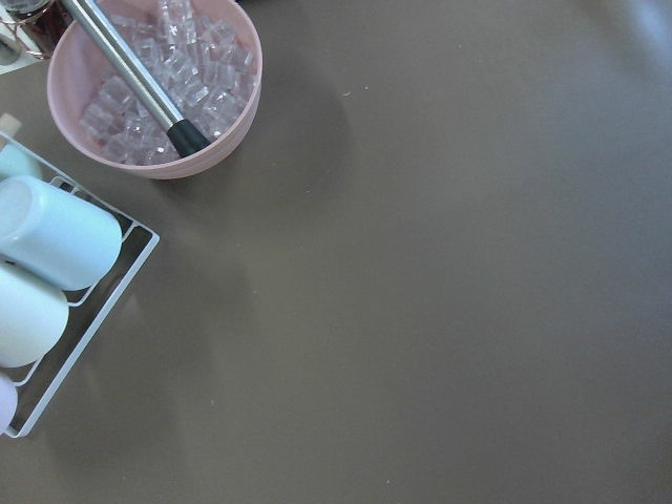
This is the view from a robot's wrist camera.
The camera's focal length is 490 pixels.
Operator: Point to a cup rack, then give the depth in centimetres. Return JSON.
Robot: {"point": [82, 338], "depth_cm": 47.8}
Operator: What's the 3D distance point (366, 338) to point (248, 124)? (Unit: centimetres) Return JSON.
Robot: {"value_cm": 24.1}
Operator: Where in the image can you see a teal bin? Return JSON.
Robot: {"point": null}
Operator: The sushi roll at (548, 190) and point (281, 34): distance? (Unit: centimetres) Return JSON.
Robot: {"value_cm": null}
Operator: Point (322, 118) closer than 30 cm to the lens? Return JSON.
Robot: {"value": false}
